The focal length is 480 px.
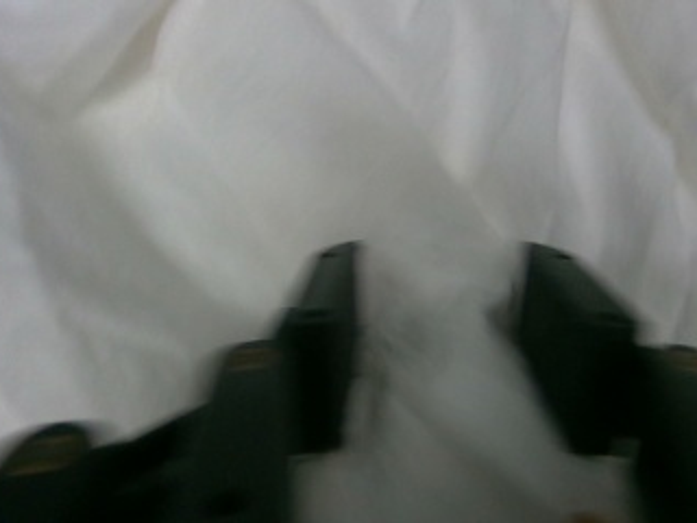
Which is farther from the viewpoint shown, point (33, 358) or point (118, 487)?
point (33, 358)

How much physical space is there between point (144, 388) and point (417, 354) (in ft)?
0.198

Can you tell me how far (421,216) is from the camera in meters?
0.125

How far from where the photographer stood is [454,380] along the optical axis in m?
0.104

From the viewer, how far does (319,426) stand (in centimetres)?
8.2

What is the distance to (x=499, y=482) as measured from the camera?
91mm

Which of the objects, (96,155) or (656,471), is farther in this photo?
(96,155)

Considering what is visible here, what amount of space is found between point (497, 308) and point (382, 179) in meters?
0.047

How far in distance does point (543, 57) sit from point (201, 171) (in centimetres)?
11.9

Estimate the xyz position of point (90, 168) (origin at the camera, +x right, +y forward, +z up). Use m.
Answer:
(-0.079, 0.154, 0.029)

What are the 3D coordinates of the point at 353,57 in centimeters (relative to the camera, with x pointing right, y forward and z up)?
(0.2, 15.0, 6.5)

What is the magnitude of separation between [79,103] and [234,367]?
13.4cm

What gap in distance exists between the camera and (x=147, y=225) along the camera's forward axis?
0.129 m

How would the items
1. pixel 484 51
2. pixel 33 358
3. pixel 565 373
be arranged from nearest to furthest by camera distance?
pixel 565 373 < pixel 33 358 < pixel 484 51

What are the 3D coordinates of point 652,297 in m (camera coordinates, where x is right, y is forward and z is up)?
(0.069, 0.102, -0.008)

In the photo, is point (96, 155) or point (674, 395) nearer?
point (674, 395)

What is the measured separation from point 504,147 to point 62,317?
120mm

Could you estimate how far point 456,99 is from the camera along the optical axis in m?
0.140

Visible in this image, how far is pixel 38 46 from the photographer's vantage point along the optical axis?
0.165 metres

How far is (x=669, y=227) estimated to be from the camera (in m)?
0.112

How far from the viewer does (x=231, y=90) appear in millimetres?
172

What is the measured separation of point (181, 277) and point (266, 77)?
0.085 metres

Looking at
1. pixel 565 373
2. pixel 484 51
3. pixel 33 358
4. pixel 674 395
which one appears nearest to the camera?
pixel 674 395
